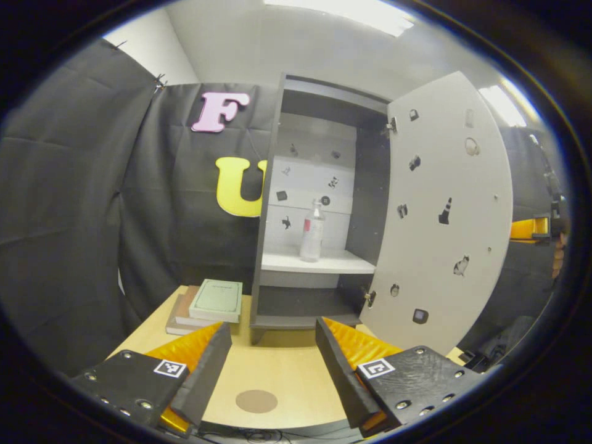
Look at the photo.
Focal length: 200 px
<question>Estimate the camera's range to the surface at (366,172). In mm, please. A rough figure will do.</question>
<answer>716 millimetres or so.</answer>
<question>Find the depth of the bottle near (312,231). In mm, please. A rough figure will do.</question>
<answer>That's 576 millimetres.</answer>
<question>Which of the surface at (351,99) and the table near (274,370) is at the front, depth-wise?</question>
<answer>Looks like the table near (274,370).</answer>
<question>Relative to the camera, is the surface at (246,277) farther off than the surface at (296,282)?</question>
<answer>yes</answer>
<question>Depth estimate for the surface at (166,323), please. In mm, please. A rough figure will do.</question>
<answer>Around 491 millimetres.</answer>
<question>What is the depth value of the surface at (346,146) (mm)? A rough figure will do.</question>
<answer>I'd estimate 815 millimetres.</answer>
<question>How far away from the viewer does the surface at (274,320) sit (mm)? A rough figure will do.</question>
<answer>533 millimetres or so.</answer>
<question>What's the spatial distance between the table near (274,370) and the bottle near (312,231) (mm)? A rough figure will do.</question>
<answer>507 millimetres</answer>
